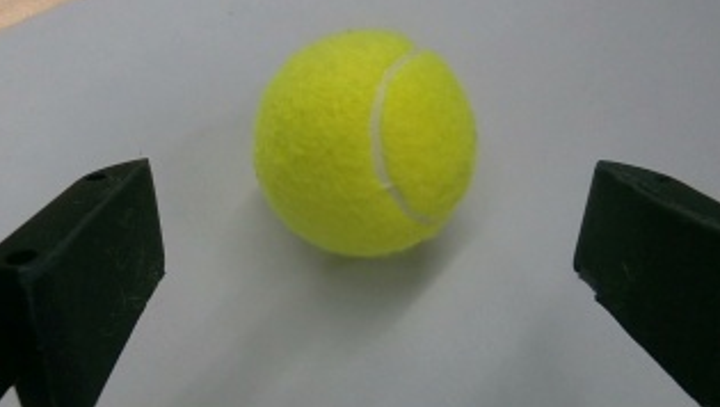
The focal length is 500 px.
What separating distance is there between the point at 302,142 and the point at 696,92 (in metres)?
0.20

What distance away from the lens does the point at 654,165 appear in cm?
20.4

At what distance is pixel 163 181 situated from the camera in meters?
0.17

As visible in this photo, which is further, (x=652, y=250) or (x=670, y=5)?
(x=670, y=5)

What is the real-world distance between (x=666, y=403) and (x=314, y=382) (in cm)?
11.0

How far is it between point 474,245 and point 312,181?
74 mm

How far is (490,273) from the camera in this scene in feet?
0.56

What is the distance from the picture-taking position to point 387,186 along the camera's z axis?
0.12 m

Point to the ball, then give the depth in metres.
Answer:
(366, 145), 0.121 metres

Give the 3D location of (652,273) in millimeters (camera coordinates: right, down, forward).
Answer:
(48, 11, 82)

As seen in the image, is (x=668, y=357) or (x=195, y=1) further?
(x=195, y=1)

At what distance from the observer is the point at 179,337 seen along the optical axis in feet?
0.48

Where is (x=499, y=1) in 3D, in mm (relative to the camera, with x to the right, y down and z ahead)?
(67, -97, 245)

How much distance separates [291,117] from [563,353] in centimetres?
11.3

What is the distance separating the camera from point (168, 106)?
0.629 ft

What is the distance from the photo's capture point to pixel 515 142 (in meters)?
0.20

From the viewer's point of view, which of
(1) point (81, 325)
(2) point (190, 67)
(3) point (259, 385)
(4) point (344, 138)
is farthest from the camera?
(2) point (190, 67)

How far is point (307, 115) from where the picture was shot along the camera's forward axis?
0.407ft
